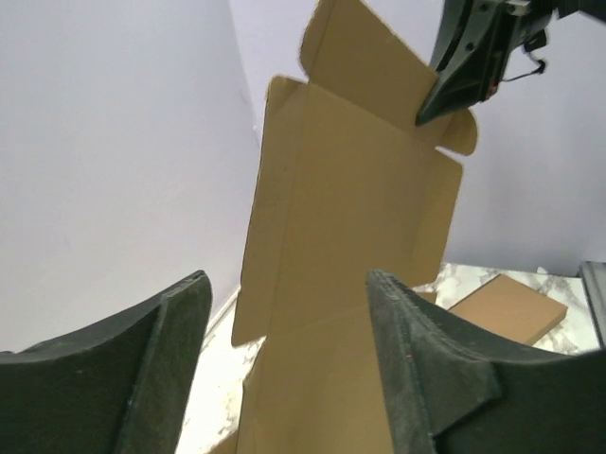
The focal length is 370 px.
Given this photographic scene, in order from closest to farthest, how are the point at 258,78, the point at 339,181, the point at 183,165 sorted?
the point at 339,181 → the point at 183,165 → the point at 258,78

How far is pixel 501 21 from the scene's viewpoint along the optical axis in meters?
0.338

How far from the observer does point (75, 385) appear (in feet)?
0.199

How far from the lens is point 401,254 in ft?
1.395

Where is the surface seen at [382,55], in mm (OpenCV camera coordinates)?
(58, -137, 286)

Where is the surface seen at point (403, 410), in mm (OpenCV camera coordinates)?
(26, 48, 98)

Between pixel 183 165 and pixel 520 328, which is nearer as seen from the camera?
pixel 520 328

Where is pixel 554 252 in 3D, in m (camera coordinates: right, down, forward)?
(0.548, 0.044, 0.812)

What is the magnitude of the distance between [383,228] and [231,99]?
23.80 inches

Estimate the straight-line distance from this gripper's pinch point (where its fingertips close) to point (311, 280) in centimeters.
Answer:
15.8

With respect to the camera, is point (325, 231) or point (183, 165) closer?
point (325, 231)

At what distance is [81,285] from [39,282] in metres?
0.063

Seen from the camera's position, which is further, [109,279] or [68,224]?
[109,279]

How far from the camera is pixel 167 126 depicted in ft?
2.235

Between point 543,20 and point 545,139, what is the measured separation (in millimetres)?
382

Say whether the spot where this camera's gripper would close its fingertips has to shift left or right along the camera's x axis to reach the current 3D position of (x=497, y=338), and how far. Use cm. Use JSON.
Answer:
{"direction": "right", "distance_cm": 4.9}

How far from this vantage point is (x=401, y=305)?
103mm

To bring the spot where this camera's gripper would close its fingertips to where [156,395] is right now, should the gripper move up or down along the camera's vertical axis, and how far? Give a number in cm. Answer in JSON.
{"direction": "down", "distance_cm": 2.3}

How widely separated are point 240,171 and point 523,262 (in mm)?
698

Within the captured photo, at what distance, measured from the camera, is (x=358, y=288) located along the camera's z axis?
362 millimetres

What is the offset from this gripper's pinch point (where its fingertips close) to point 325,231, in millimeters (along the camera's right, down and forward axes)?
(22, -19, 155)

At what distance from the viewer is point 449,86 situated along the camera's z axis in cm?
36.4

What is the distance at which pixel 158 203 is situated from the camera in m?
0.679

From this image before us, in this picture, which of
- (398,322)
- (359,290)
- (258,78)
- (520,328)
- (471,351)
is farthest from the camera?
(258,78)

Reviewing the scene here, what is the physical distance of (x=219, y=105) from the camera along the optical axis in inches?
31.74

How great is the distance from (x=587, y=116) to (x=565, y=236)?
257 millimetres

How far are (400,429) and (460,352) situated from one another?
4.7 centimetres
